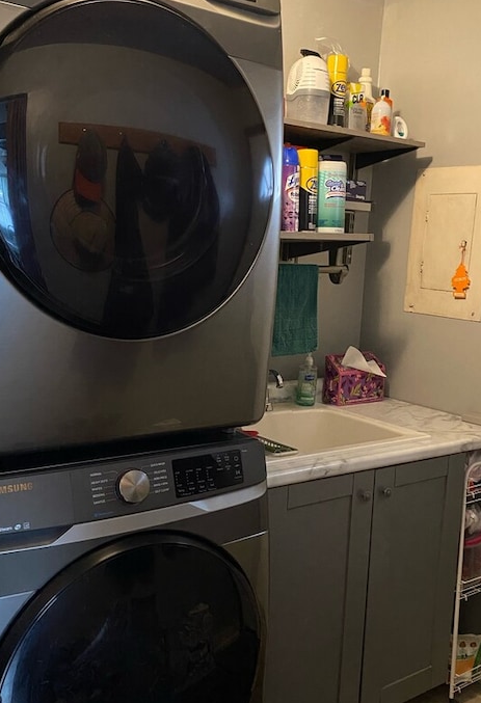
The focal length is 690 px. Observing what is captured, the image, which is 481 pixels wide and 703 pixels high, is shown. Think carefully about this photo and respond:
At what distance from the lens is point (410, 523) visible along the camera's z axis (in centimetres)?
193

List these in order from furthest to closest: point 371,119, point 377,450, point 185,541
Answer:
point 371,119, point 377,450, point 185,541

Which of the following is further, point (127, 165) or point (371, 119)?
point (371, 119)

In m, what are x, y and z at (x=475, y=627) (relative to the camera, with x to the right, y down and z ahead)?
(0.78, 0.92, 2.25)

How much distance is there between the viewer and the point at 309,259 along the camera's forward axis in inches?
95.1

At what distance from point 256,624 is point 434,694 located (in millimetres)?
1136

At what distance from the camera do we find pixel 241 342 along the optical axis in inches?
51.0

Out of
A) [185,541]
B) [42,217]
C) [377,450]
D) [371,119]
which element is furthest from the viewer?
[371,119]

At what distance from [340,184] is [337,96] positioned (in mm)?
301

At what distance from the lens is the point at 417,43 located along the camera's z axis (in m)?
2.37

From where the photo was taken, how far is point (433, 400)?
7.80 feet

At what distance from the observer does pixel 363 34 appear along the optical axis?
7.96 feet

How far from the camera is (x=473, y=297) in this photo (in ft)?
7.30

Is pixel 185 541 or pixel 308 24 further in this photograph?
pixel 308 24

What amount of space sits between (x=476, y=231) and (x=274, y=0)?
118 centimetres

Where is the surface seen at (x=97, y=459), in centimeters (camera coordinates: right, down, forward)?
(-25, 19, 119)

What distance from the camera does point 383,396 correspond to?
2522mm

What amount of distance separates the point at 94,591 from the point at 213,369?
44 cm

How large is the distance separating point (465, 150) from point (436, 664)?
1617mm

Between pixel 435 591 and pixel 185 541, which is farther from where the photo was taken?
pixel 435 591

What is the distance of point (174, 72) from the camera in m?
1.14

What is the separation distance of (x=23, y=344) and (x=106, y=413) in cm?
19

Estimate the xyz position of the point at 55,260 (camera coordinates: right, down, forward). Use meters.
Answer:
(-0.29, -0.14, 1.06)
